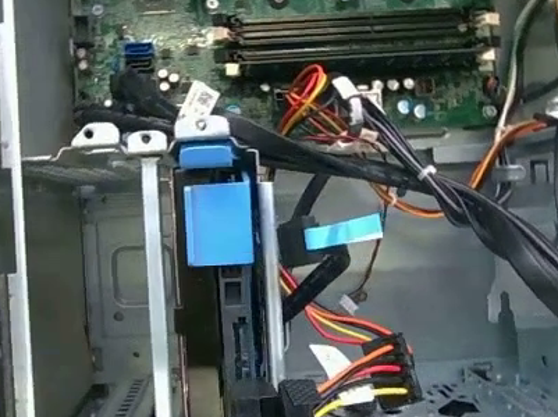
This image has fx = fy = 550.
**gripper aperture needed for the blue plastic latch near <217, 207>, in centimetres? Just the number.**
2

